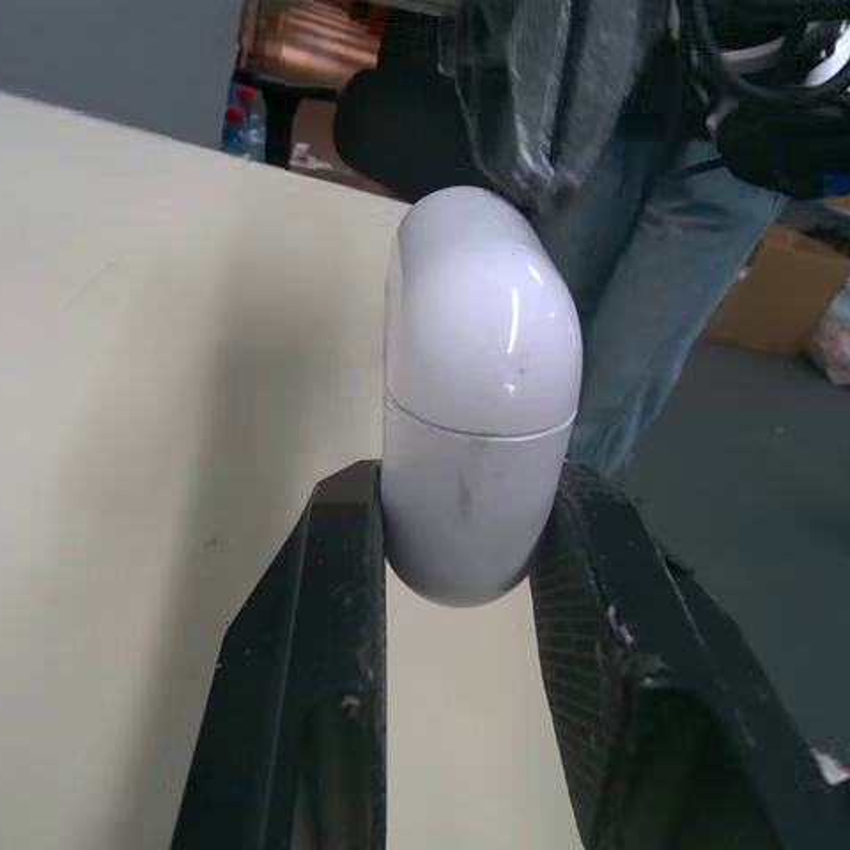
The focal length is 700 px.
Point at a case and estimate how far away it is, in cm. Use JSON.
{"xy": [479, 383], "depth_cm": 6.7}
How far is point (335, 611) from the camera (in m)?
0.064
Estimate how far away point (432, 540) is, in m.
0.076
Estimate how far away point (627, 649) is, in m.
0.060
